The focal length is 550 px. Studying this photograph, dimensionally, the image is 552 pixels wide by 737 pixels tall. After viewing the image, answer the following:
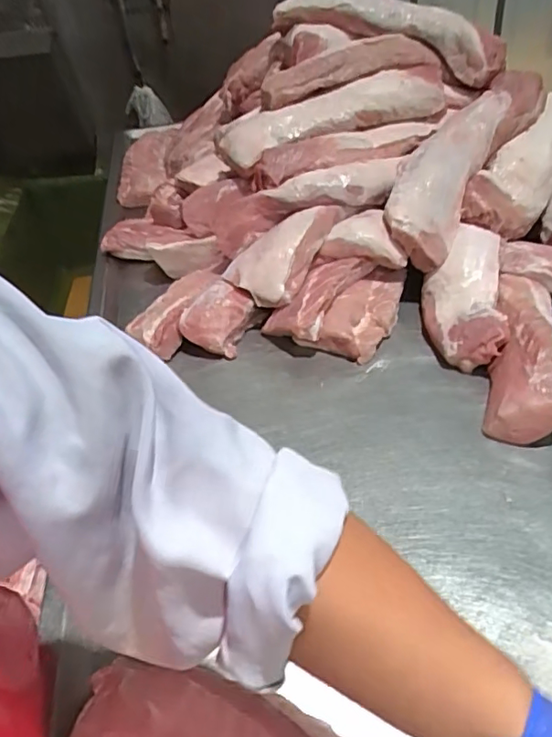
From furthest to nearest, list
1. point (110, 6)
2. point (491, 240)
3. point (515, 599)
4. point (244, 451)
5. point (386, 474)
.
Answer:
point (110, 6) → point (491, 240) → point (386, 474) → point (515, 599) → point (244, 451)

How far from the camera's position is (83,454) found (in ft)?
0.819

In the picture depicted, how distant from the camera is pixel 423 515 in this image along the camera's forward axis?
63.7cm

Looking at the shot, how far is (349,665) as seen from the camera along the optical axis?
26.3 centimetres

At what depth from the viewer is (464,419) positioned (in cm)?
75.0

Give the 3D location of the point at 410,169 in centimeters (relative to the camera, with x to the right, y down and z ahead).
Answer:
(23.5, -34.6, 95.5)

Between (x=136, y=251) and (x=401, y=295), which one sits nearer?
(x=401, y=295)

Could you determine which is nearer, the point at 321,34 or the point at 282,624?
the point at 282,624

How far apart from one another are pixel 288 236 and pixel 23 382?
71.9 centimetres

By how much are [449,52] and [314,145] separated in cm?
33.9

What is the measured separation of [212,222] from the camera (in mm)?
1009

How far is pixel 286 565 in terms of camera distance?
24.3 centimetres

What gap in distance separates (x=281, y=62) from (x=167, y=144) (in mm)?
440

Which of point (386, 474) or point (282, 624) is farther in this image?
point (386, 474)

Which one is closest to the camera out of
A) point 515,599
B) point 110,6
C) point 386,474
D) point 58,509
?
point 58,509

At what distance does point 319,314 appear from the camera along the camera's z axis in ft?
2.850

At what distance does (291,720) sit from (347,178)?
2.563 feet

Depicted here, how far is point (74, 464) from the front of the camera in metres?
0.247

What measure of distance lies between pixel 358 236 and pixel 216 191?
0.971 ft

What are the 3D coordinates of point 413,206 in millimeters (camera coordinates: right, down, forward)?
(225, -265, 896)

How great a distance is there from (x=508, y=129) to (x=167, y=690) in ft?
3.482

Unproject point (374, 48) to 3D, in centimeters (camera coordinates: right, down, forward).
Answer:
(18.5, -60.0, 103.0)

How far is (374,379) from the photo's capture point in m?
0.830
